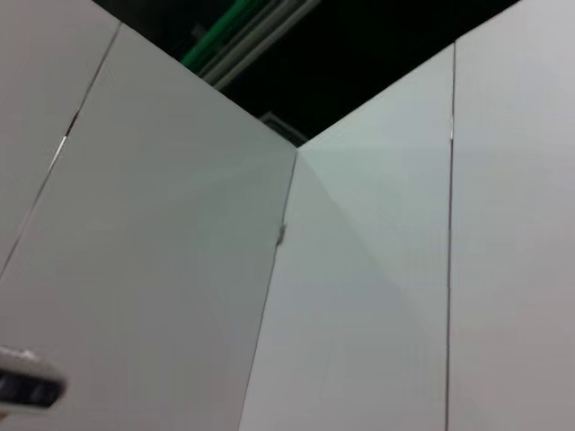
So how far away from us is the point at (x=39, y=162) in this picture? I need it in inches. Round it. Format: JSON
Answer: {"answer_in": 29}
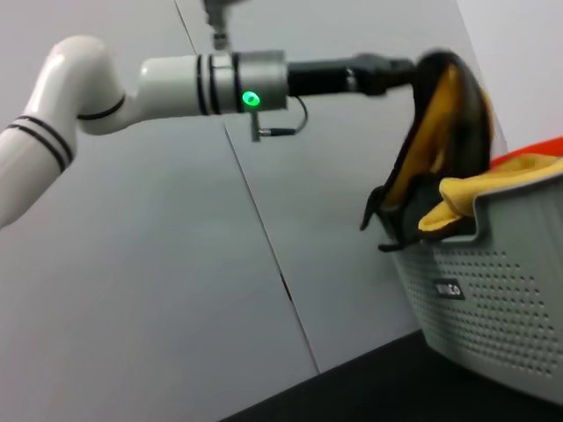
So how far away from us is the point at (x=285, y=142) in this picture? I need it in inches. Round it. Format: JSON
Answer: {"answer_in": 31}
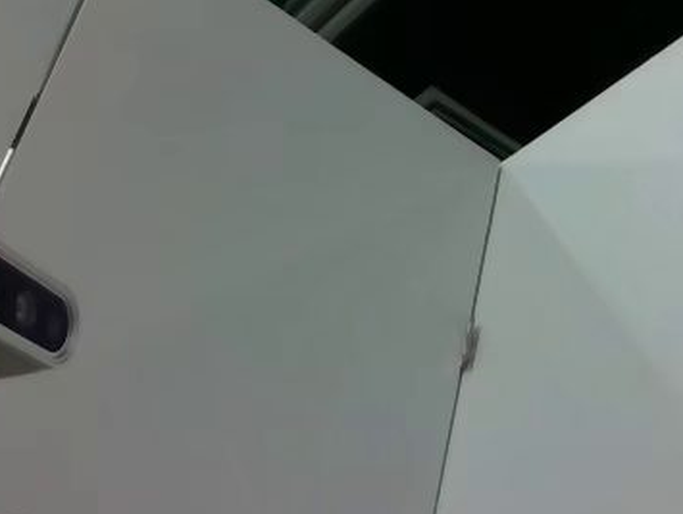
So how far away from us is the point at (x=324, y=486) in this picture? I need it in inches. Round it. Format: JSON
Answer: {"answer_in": 33}
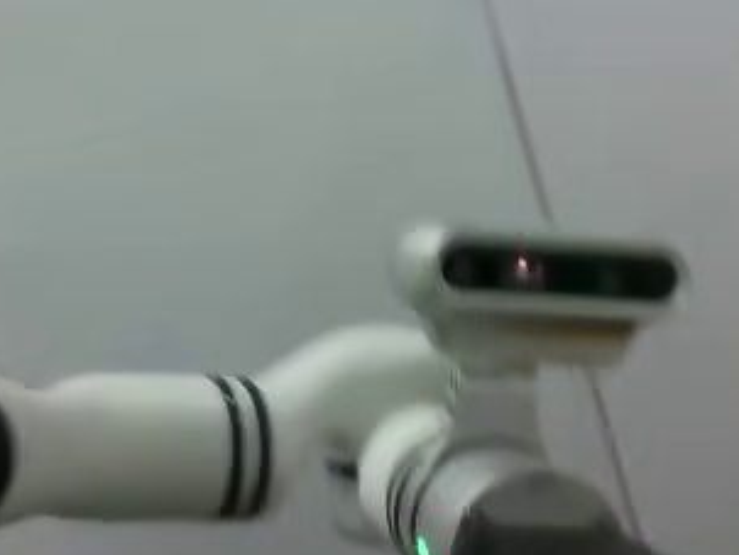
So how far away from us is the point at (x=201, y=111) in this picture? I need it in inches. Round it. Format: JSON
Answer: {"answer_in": 32}
